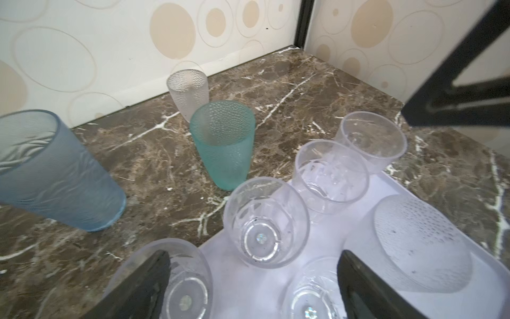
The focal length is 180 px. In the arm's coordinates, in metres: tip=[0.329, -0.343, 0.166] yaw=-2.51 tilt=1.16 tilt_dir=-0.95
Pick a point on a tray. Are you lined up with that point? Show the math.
Tray: at (248, 295)
Going straight down, the gripper lands at: (247, 293)
Error right in the image: about 0.001 m
Error up in the image: about -0.002 m
Image right, in the arm's axes = (cos(yaw), sin(yaw)) = (cos(-2.51), sin(-2.51)) = (-0.807, -0.590)
Image up, in the arm's axes = (-sin(yaw), cos(yaw)) = (0.590, -0.807)
Move = error right * image right + error up * image up = 0.001 * (-0.807, -0.590) + (-0.002) * (0.590, -0.807) = (-0.002, 0.001) m
Target = tip + move = (0.329, -0.343) + (-0.002, 0.001) = (0.327, -0.342) m
Length of the move = sqrt((-0.002)^2 + 0.001^2) = 0.002 m
Lined up (within 0.02 m)? 0.002 < 0.02, so yes
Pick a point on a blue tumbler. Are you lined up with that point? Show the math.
Blue tumbler: at (55, 183)
Going straight down, the gripper lands at: (247, 293)
Error right in the image: about -0.189 m
Error up in the image: about 0.076 m
Image right, in the arm's axes = (cos(yaw), sin(yaw)) = (cos(-2.51), sin(-2.51)) = (-0.807, -0.590)
Image up, in the arm's axes = (-sin(yaw), cos(yaw)) = (0.590, -0.807)
Move = error right * image right + error up * image up = -0.189 * (-0.807, -0.590) + 0.076 * (0.590, -0.807) = (0.197, 0.050) m
Target = tip + move = (0.329, -0.343) + (0.197, 0.050) = (0.526, -0.293) m
Length of the move = sqrt(0.197^2 + 0.050^2) = 0.203 m
Lined up (within 0.02 m)? 0.203 >= 0.02, so no
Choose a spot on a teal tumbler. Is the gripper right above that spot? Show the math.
Teal tumbler: at (229, 153)
Going straight down, the gripper lands at: (247, 293)
Error right in the image: about -0.024 m
Error up in the image: about 0.115 m
Image right, in the arm's axes = (cos(yaw), sin(yaw)) = (cos(-2.51), sin(-2.51)) = (-0.807, -0.590)
Image up, in the arm's axes = (-sin(yaw), cos(yaw)) = (0.590, -0.807)
Move = error right * image right + error up * image up = -0.024 * (-0.807, -0.590) + 0.115 * (0.590, -0.807) = (0.087, -0.079) m
Target = tip + move = (0.329, -0.343) + (0.087, -0.079) = (0.416, -0.422) m
Length of the move = sqrt(0.087^2 + (-0.079)^2) = 0.118 m
Lined up (within 0.02 m)? 0.118 >= 0.02, so no
